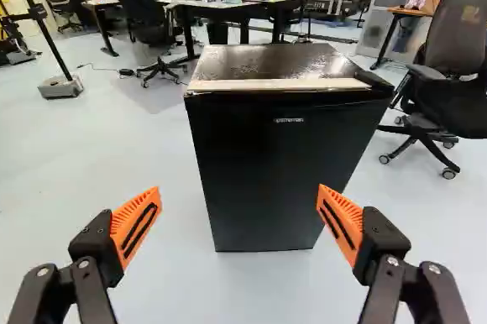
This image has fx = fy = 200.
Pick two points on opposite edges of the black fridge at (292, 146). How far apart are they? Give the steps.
Physical size ≈ 45.9 cm
Edge pixels: (195, 148), (367, 145)
Size in the image = sqrt((367 - 195)^2 + (148 - 145)^2) = 172 px
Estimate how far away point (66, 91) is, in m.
2.23
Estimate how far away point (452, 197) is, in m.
1.16
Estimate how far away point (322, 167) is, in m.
0.58
